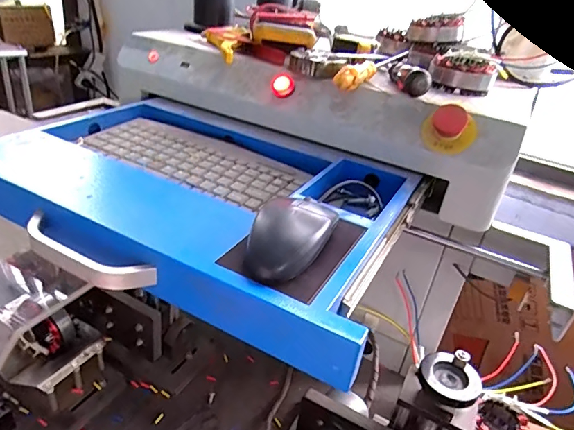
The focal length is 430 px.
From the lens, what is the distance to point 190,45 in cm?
66.2

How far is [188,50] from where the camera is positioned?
0.65 meters

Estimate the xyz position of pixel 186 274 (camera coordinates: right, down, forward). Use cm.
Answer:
(-7.7, 4.5, 33.0)

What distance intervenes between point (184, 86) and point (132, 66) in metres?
0.10

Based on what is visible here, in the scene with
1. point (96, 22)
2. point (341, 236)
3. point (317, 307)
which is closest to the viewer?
point (317, 307)

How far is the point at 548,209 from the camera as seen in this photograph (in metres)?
1.13

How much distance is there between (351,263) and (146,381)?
17.71 inches

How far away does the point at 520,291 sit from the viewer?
0.53 m

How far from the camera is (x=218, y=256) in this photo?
13.37 inches

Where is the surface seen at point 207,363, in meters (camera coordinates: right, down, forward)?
(-0.126, 0.235, 0.688)

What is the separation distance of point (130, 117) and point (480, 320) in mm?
1169

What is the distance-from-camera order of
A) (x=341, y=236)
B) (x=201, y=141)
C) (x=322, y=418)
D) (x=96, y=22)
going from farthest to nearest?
(x=96, y=22) > (x=201, y=141) > (x=322, y=418) > (x=341, y=236)

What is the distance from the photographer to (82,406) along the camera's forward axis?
0.60 m

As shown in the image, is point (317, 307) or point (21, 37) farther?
point (21, 37)

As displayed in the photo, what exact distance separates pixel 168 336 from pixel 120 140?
0.995 ft

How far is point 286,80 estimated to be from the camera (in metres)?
0.57

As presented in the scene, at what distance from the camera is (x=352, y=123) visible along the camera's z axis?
1.762 feet

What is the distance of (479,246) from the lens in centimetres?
57.6

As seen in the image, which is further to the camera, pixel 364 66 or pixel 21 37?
pixel 21 37

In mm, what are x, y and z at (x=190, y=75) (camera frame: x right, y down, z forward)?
(-141, -204, 637)

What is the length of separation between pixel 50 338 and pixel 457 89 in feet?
2.18

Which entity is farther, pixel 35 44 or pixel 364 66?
pixel 35 44

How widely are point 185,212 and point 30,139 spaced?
22.9cm
